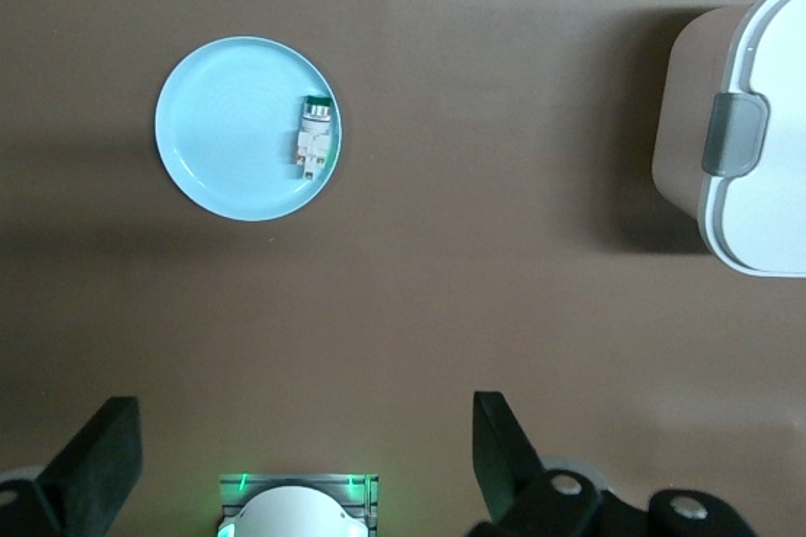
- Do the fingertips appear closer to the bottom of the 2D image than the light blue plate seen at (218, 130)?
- Yes.
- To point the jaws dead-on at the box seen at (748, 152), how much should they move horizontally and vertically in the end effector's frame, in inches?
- Right: 12.5 inches, up: 2.8 inches.
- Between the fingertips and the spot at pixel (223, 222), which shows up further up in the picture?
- The spot at pixel (223, 222).
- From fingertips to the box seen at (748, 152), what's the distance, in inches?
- ~16.7 inches.
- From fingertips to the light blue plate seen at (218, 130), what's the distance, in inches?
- ~17.6 inches.
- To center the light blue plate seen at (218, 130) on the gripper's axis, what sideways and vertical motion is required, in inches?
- Left: 4.7 inches, up: 3.6 inches.
